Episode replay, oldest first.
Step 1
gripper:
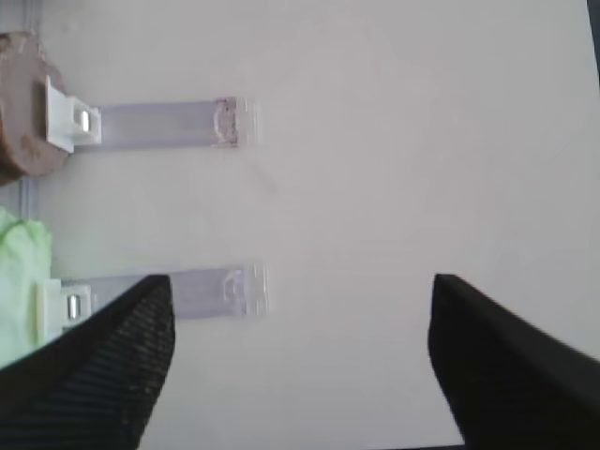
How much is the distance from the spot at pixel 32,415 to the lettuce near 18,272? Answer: 23.5 cm
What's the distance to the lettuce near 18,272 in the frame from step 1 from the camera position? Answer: 26.1 cm
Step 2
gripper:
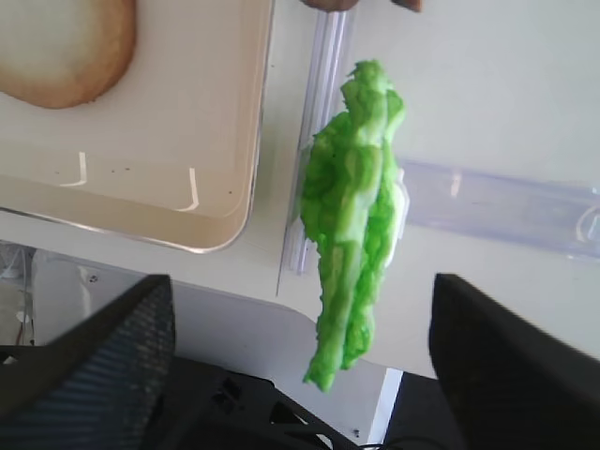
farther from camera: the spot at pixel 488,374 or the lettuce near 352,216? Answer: The lettuce near 352,216
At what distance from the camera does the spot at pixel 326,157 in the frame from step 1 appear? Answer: 35.0 cm
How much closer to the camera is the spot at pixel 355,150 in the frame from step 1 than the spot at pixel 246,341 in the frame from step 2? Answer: 21.0 cm
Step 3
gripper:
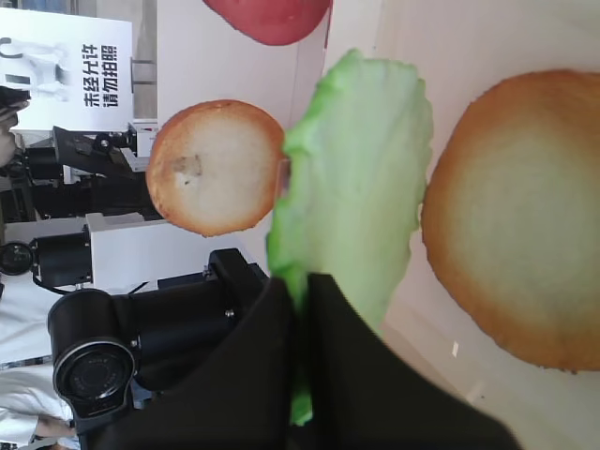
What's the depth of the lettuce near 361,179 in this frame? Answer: 14.0 cm
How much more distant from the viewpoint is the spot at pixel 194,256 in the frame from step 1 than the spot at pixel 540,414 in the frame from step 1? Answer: 26.6 cm
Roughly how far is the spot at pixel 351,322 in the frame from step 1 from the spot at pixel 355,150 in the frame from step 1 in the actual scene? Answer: 13.0 cm
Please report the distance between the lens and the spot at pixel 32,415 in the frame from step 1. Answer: 6.1 cm
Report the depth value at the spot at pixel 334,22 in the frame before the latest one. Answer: 21.8 cm
